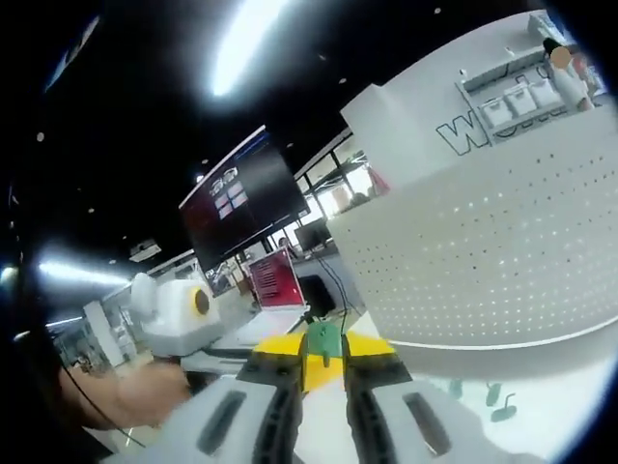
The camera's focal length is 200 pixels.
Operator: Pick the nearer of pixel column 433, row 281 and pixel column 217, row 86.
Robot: pixel column 433, row 281
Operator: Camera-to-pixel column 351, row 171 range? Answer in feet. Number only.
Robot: 13.2
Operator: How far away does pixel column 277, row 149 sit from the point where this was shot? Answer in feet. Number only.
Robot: 2.0
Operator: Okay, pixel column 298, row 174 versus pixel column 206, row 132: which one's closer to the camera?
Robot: pixel column 206, row 132
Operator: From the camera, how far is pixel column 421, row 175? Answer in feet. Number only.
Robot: 7.8
